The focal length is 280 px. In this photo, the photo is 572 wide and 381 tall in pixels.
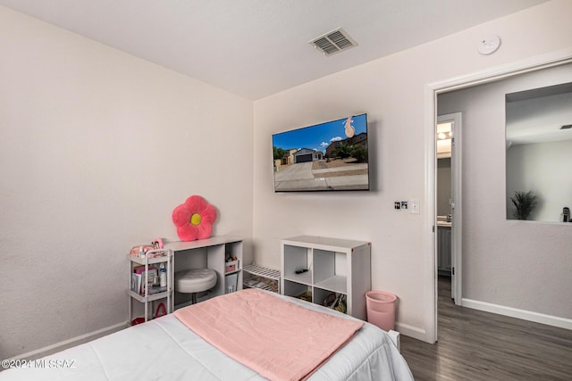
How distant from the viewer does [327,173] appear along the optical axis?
2.79m

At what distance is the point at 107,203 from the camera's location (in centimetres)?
239

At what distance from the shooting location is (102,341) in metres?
1.34

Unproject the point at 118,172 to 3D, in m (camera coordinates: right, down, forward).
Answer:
(-1.48, -0.16, 2.46)

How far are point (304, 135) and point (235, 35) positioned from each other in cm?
113

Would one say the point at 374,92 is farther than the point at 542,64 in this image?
Yes

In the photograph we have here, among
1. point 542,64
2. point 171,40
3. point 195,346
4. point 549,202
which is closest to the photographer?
point 195,346

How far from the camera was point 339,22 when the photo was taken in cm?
205

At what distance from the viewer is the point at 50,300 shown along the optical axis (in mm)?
2090

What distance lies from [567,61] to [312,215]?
231cm

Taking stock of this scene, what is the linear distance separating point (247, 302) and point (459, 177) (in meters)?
2.77

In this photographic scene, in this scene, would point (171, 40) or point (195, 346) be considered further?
point (171, 40)

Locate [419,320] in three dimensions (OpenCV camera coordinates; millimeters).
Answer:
(1142, 1116, 2371)

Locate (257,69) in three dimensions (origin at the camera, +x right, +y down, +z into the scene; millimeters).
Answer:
(-285, -1228, 2803)

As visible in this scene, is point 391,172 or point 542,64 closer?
point 542,64

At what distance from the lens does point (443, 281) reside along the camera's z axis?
157 inches

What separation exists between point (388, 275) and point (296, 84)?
227 centimetres

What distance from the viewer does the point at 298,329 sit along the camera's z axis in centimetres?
142

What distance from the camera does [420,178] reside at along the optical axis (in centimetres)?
237

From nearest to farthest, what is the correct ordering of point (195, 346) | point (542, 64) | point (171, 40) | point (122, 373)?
point (122, 373)
point (195, 346)
point (542, 64)
point (171, 40)

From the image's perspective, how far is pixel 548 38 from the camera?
6.12 ft

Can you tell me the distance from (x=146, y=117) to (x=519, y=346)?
12.6 ft

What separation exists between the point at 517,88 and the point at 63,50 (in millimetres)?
4199
